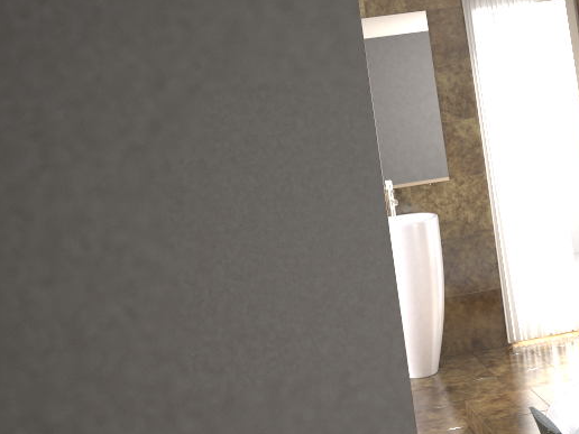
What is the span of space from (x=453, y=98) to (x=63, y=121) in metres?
4.23

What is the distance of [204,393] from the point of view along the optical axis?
7.31 ft

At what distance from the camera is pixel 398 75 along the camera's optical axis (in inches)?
236

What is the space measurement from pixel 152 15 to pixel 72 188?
0.41m

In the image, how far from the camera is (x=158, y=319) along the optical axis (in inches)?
86.7

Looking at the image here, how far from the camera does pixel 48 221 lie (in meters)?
2.16

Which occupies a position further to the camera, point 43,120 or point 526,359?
point 526,359

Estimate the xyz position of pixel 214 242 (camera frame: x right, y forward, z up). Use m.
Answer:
(-0.16, 2.19, -0.05)

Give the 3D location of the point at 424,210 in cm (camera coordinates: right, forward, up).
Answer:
(84, 611, 4)

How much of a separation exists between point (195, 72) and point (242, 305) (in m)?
0.52

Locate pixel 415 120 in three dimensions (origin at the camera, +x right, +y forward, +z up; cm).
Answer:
(79, 604, 59)

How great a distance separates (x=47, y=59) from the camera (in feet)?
6.96

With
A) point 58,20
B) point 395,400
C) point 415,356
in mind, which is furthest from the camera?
point 415,356

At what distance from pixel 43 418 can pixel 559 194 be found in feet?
14.9

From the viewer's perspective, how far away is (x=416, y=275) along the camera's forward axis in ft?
18.7

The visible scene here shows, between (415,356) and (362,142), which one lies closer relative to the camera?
(362,142)

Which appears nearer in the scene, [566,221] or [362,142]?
[362,142]

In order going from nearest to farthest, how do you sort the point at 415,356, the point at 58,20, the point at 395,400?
the point at 58,20 < the point at 395,400 < the point at 415,356

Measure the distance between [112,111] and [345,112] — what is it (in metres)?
0.51

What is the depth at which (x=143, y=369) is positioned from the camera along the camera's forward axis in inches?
87.1

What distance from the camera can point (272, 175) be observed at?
7.17ft

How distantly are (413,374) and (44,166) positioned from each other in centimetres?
408

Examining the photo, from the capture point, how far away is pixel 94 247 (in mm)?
2175
